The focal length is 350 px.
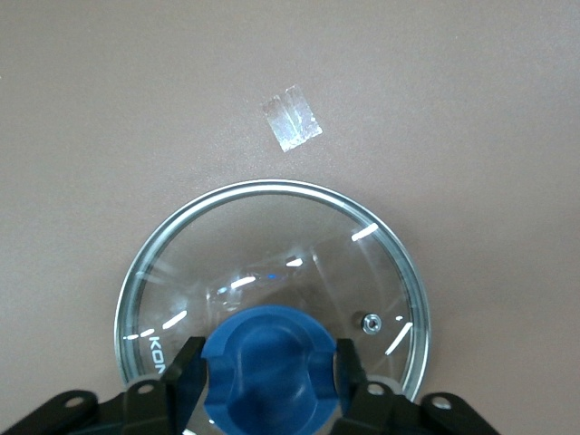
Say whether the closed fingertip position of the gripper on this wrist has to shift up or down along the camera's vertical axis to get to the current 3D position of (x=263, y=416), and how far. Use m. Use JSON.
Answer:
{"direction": "down", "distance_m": 0.019}

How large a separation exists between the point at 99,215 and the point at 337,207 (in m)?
0.132

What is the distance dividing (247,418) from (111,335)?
10.1 centimetres

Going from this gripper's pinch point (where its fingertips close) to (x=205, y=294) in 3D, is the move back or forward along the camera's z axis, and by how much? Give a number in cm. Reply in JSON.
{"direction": "forward", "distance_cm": 2.7}

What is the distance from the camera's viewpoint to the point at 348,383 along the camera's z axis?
4.72 inches

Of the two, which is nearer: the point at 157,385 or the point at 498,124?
the point at 157,385

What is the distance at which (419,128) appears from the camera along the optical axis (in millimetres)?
196

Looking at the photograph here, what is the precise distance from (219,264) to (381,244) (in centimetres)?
8.8

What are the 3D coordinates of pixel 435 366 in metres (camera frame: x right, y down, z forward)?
(0.082, 0.084, 0.202)

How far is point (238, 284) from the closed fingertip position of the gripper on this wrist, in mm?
43

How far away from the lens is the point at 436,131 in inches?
7.71

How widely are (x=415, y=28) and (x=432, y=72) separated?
2.6cm

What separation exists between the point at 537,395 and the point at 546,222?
0.332 feet

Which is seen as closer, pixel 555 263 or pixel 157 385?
pixel 157 385

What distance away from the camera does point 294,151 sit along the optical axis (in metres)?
0.195

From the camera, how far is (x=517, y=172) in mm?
198

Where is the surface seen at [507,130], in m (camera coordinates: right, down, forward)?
(0.121, -0.052, 0.197)

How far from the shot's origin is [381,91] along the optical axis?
0.194m

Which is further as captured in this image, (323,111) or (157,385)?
(323,111)

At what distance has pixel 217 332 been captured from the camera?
0.497 feet

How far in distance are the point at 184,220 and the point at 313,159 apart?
0.254 feet

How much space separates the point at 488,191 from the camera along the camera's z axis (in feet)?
0.650

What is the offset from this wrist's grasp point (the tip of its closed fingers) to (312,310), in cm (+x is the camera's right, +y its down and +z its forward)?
(2.1, -1.4, 2.8)

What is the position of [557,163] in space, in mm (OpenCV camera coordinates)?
(151, -33, 198)

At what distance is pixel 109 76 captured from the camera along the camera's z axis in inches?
7.52
